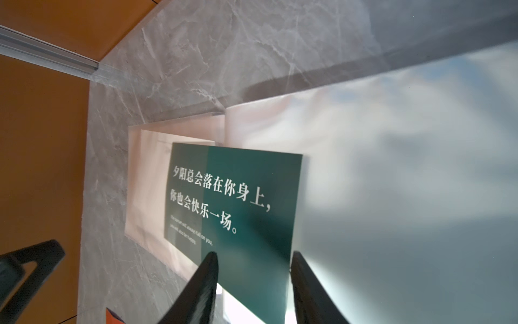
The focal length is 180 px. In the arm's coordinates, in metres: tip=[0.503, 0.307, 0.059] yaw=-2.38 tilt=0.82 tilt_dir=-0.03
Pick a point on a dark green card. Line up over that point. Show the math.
Dark green card: at (231, 195)
Where the gripper would land: (270, 251)
Gap right in the picture ≈ -0.031 m
Gap up in the picture ≈ 0.028 m
Picture right, in the arm's axes = (cos(yaw), sin(yaw)) = (cos(-2.38), sin(-2.38)) = (-0.724, -0.690)
Picture up, in the arm's axes = (-sin(yaw), cos(yaw)) = (0.690, -0.724)
Move = gap right × picture right + gap up × picture up = -0.031 × (-0.724, -0.690) + 0.028 × (0.690, -0.724) = (0.042, 0.001) m
New position = tip + move = (0.503, 0.307) + (0.042, 0.001) = (0.545, 0.308) m
Length of the move = √(0.042² + 0.001²) = 0.042 m
Lined up to begin with (within 0.02 m)? 0.042 ≥ 0.02, so no
